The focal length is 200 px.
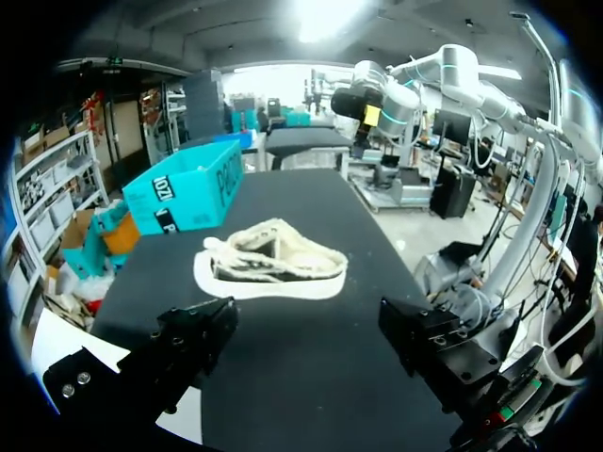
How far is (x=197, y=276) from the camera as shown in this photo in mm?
301

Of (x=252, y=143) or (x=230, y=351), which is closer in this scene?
(x=230, y=351)

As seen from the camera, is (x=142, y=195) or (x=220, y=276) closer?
(x=220, y=276)

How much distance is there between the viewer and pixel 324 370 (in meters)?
0.213

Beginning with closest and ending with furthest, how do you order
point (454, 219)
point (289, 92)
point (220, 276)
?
1. point (220, 276)
2. point (454, 219)
3. point (289, 92)

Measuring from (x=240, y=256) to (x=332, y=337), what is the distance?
0.577ft

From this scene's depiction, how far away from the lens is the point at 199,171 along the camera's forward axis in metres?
0.386

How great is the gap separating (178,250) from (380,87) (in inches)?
24.73

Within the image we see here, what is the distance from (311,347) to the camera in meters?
0.242

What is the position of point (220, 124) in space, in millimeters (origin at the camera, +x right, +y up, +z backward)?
(-730, 911, -1420)

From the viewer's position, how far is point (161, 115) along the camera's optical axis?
226.5cm

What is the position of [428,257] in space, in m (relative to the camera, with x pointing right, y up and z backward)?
(0.683, -0.148, -0.961)

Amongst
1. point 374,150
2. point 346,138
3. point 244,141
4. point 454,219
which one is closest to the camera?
point 244,141

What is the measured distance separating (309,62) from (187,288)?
5052mm

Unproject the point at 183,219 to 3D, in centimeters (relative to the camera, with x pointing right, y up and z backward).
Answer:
(-31.7, 2.9, -44.5)

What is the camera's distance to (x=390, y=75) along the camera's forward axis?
41.3 cm

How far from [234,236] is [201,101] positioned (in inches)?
64.40

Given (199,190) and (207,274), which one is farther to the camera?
(199,190)

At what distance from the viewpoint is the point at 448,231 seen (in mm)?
1681

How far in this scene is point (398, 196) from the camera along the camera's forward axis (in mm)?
1899

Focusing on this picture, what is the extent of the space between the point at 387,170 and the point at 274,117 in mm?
3142

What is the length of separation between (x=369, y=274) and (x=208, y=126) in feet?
5.665

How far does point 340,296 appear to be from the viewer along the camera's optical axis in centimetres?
31.4
